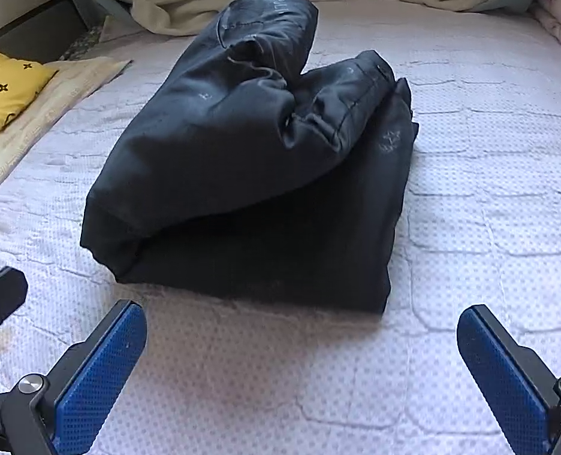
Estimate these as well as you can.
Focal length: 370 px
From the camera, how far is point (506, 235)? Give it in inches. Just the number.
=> 10.9
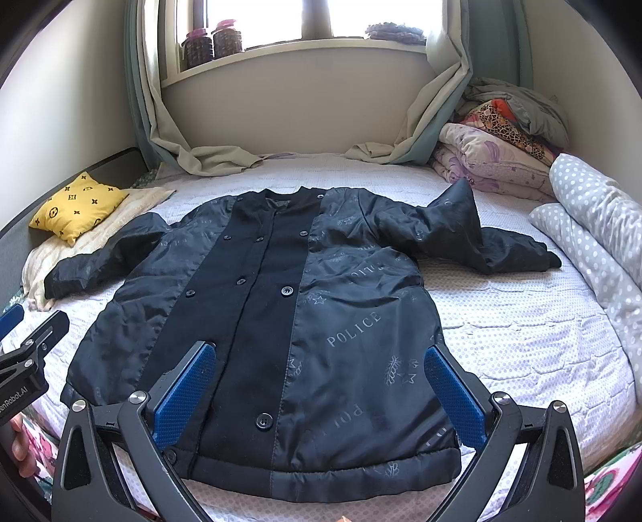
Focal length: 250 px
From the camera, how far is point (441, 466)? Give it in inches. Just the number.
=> 4.6
